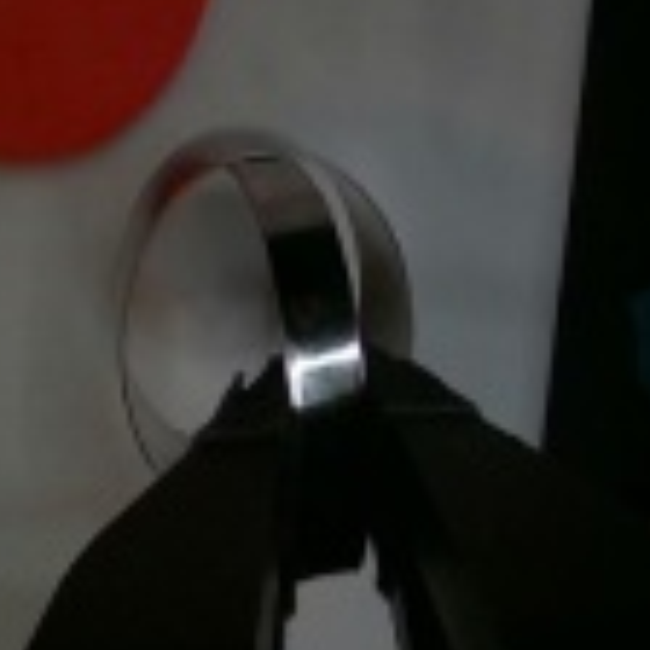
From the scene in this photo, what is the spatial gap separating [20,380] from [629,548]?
18.1 centimetres

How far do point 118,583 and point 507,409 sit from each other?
0.19 m

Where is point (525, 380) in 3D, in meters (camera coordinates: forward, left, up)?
(0.260, -0.056, -0.012)

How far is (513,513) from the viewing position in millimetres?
93

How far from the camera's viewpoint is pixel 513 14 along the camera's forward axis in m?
0.24

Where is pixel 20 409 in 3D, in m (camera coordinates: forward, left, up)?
(0.233, 0.079, -0.016)

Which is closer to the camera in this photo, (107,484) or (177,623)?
(177,623)

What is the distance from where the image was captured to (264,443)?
110 mm

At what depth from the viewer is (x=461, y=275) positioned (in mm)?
252

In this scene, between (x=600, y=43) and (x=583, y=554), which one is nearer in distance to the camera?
(x=583, y=554)

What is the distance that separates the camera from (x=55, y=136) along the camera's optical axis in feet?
0.74

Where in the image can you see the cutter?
[264,269]

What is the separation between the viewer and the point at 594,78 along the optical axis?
0.25 metres

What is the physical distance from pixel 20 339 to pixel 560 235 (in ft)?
0.48

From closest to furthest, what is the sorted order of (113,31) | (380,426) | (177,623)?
(177,623) < (380,426) < (113,31)

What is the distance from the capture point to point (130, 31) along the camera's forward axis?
0.736ft

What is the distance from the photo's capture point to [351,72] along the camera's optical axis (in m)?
0.24

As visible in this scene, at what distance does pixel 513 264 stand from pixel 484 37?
4.7 centimetres
